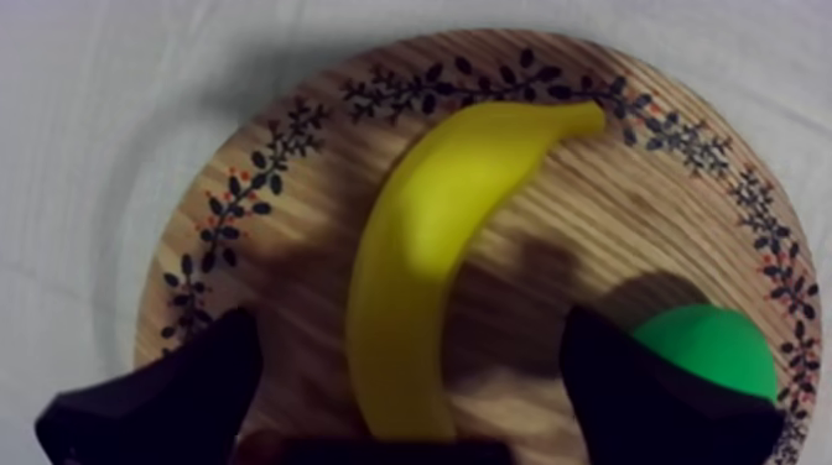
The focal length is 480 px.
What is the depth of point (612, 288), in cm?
17.2
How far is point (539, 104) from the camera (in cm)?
16.3
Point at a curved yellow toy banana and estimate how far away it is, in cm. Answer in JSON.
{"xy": [474, 158], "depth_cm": 14.0}
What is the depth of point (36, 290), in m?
0.183
